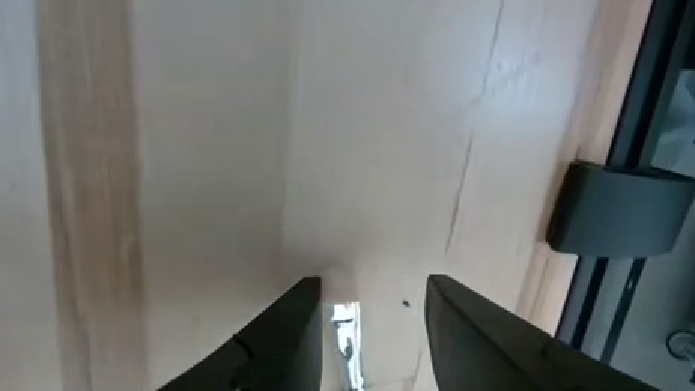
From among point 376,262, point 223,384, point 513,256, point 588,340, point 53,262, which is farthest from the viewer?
point 588,340

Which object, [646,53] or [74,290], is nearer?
[74,290]

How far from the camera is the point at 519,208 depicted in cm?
13.2

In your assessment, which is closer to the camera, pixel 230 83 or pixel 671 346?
pixel 230 83

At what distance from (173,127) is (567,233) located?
108 mm

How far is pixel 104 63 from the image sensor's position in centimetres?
8.0

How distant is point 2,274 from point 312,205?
58mm

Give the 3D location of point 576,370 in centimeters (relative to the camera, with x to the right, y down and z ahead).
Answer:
(3.0, 2.3, 6.4)

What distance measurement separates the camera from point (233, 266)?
0.329 feet

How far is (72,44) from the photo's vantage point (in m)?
0.077

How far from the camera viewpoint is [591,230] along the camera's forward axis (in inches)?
5.50

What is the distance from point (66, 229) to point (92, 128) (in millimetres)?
19

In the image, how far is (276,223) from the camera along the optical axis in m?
0.101

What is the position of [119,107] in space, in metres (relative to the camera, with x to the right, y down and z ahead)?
(-0.039, -0.015, 0.082)

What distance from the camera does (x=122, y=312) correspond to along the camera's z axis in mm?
93

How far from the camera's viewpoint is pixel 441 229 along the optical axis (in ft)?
0.400

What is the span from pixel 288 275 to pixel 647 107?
0.114 metres

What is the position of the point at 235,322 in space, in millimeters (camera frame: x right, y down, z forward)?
(-24, 28, 104)

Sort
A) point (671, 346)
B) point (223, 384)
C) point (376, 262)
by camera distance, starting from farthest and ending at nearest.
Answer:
point (671, 346), point (376, 262), point (223, 384)

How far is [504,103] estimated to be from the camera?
119mm

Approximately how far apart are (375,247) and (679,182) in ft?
0.339

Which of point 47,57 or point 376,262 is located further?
point 376,262

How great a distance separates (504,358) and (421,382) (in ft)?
0.244
